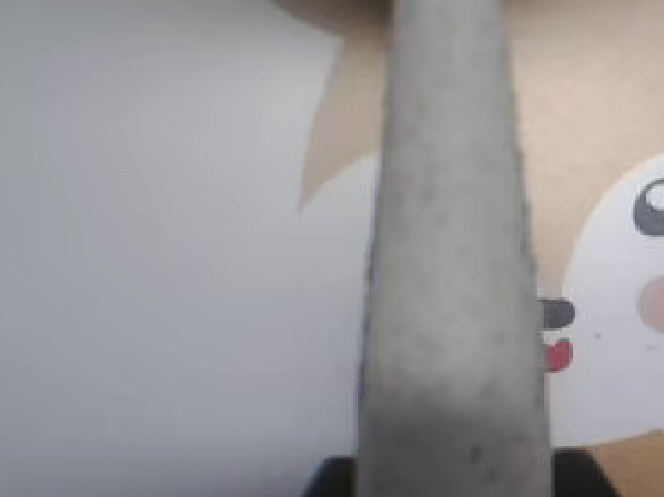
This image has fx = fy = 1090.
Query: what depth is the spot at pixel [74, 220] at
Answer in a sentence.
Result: The distance from the camera to the spot at pixel [74, 220] is 20.4 cm.
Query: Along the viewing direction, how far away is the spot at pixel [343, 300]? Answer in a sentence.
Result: The spot at pixel [343, 300] appears at a camera distance of 19.4 cm.
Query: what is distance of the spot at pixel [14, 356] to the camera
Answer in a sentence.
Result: The range from the camera to the spot at pixel [14, 356] is 20.4 cm.
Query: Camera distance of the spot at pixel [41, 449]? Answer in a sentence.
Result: The camera is separated from the spot at pixel [41, 449] by 20.2 cm.
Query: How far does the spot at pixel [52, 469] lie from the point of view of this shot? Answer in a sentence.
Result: From where the picture was taken, the spot at pixel [52, 469] is about 20.1 cm away.
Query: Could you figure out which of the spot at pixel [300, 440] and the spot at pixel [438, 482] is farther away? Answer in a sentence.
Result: Of the two, the spot at pixel [300, 440] and the spot at pixel [438, 482], the farther is the spot at pixel [300, 440].
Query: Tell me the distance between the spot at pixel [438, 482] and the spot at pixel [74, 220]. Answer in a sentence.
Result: Going straight from the spot at pixel [438, 482] to the spot at pixel [74, 220] covers 13.0 cm.
